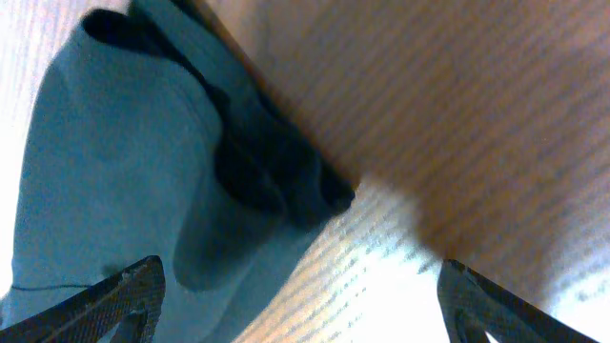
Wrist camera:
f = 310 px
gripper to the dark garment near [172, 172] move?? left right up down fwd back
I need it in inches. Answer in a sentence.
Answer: Move the gripper 2 inches to the left, 1 inch up and 2 inches forward.
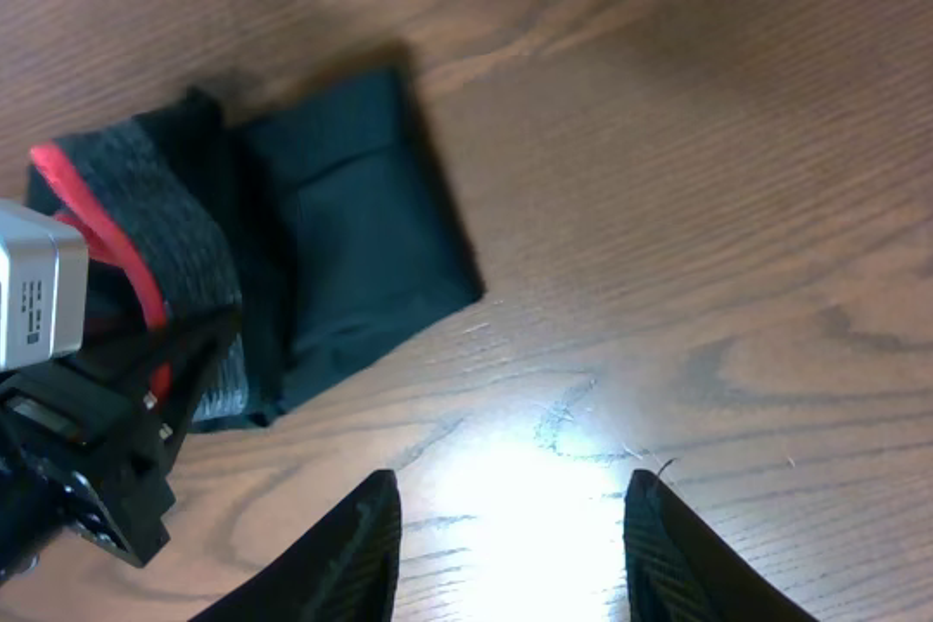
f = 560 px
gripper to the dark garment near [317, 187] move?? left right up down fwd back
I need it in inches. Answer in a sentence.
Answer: Move the gripper 4 inches to the left, 0 inches up and 10 inches forward.
